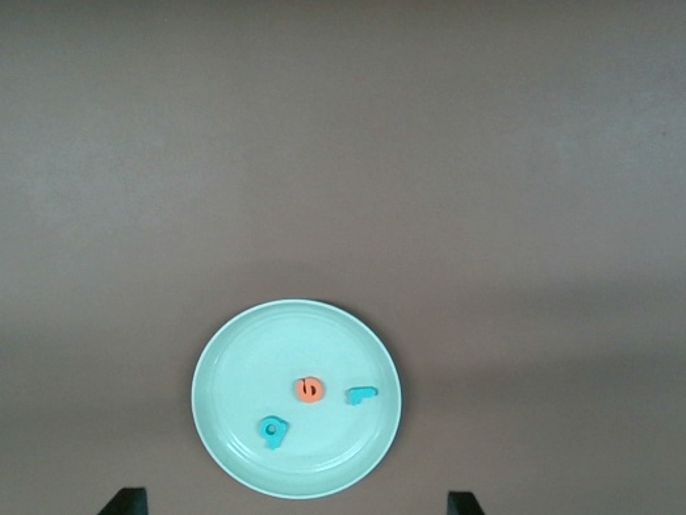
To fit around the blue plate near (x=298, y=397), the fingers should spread 20 centimeters.
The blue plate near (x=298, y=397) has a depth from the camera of 50 centimeters.
